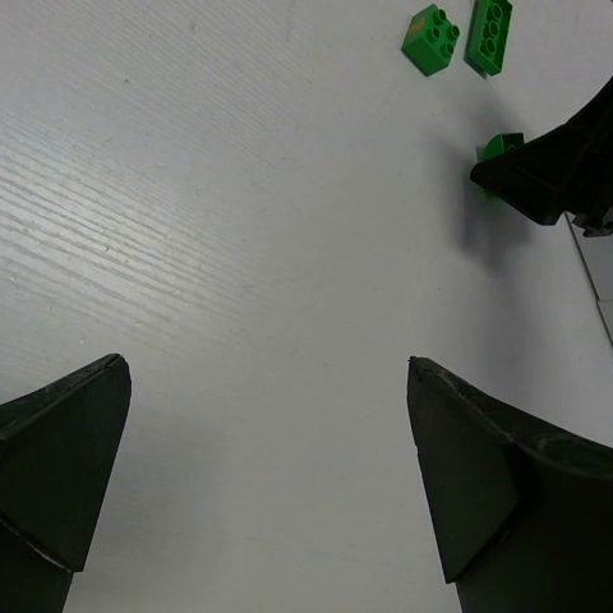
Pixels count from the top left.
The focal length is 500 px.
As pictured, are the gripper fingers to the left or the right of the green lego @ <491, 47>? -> Left
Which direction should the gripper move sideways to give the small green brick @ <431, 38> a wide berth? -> Left
